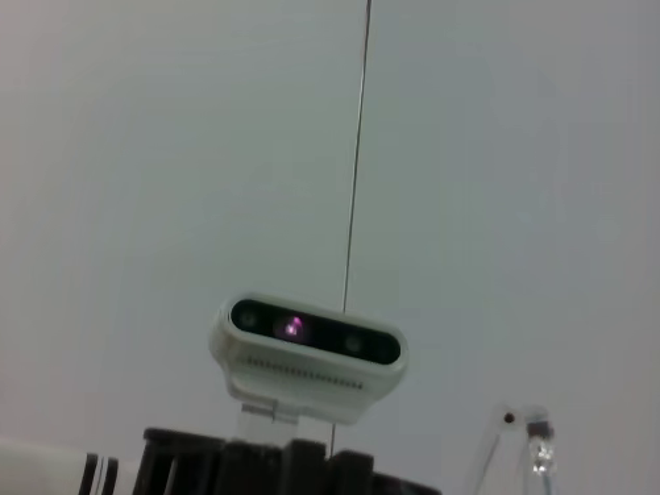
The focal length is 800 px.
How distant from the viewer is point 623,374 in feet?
2.398

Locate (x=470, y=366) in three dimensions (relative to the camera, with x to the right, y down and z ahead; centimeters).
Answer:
(12.8, 10.8, 72.4)

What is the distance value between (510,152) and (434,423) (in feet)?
0.877

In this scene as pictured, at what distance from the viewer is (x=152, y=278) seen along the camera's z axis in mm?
722

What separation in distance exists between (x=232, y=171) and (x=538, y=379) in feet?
1.114

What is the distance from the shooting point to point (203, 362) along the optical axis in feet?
2.323

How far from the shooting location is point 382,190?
75.3cm

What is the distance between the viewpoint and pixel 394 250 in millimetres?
741

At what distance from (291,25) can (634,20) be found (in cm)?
34.3

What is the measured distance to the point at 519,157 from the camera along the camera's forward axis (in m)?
0.768

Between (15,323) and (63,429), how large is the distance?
104 millimetres

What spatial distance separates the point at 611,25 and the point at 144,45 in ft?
1.517

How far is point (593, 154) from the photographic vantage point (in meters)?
0.773

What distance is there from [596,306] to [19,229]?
53.2 cm

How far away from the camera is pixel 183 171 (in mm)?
746

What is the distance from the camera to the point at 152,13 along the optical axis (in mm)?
782

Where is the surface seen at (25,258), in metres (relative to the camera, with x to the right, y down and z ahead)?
(-0.273, 0.010, 0.718)

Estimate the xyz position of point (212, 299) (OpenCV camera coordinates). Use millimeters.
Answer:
(-106, 47, 720)
